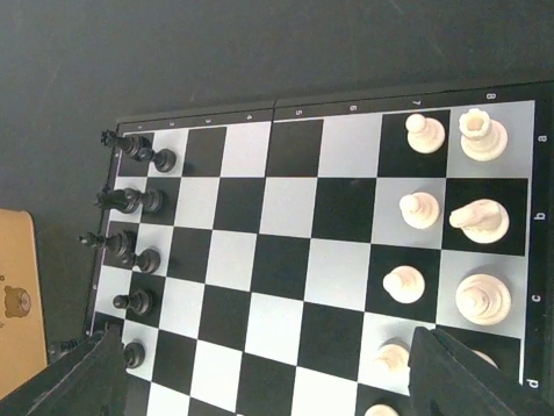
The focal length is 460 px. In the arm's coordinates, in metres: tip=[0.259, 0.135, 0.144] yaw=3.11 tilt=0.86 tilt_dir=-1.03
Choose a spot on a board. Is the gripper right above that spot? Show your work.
Board: at (278, 231)
Spot straight below the gripper: (417, 331)
Offset right in the picture ≈ -0.069 m
Offset up in the picture ≈ 0.050 m
Picture right, in the arm's axes = (cos(yaw), sin(yaw)) = (cos(3.11), sin(3.11)) = (-1.000, 0.032)
Picture up, in the arm's axes = (-sin(yaw), cos(yaw)) = (-0.032, -1.000)
Move = offset right * picture right + offset up * picture up = -0.069 * (-1.000, 0.032) + 0.050 * (-0.032, -1.000) = (0.067, -0.052) m
Goal = tip + move = (0.259, 0.135) + (0.067, -0.052) = (0.326, 0.083) m
Length of the move = sqrt(0.067^2 + (-0.052)^2) = 0.085 m
Lined up (within 0.02 m)? 0.085 >= 0.02, so no
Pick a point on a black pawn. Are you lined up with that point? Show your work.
Black pawn: at (134, 350)
Spot straight below the gripper: (417, 331)
Offset right in the picture ≈ -0.170 m
Offset up in the picture ≈ -0.015 m
Picture right, in the arm's axes = (cos(yaw), sin(yaw)) = (cos(3.11), sin(3.11)) = (-1.000, 0.032)
Picture up, in the arm's axes = (-sin(yaw), cos(yaw)) = (-0.032, -1.000)
Move = offset right * picture right + offset up * picture up = -0.170 * (-1.000, 0.032) + (-0.015) * (-0.032, -1.000) = (0.170, 0.010) m
Goal = tip + move = (0.259, 0.135) + (0.170, 0.010) = (0.429, 0.145) m
Length of the move = sqrt(0.170^2 + 0.010^2) = 0.170 m
Lined up (within 0.02 m)? 0.170 >= 0.02, so no
